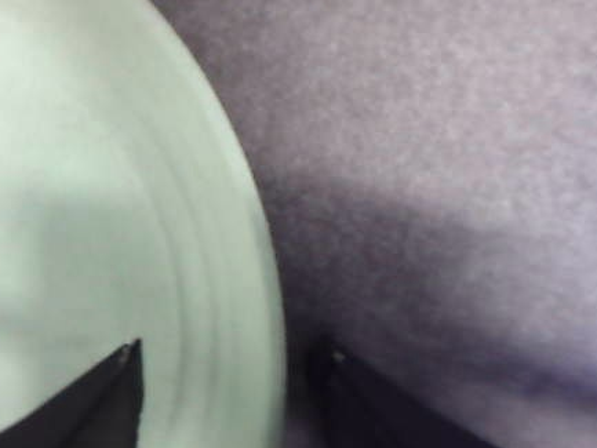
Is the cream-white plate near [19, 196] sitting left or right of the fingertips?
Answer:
left
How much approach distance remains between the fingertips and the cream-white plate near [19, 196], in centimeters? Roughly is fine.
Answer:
3
